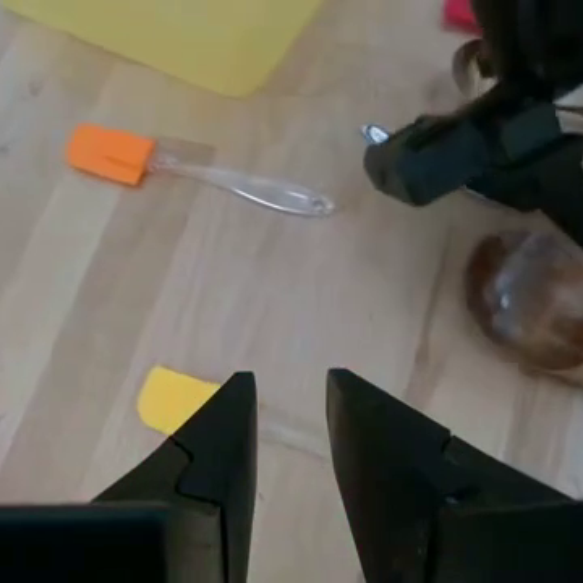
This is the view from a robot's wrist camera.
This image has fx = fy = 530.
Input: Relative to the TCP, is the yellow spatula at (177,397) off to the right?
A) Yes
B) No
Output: B) No
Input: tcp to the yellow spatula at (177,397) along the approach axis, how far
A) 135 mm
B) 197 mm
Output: A) 135 mm
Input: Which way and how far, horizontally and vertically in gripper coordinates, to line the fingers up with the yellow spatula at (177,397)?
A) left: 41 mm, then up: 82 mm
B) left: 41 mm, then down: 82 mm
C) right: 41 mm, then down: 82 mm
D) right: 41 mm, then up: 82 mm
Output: B) left: 41 mm, then down: 82 mm
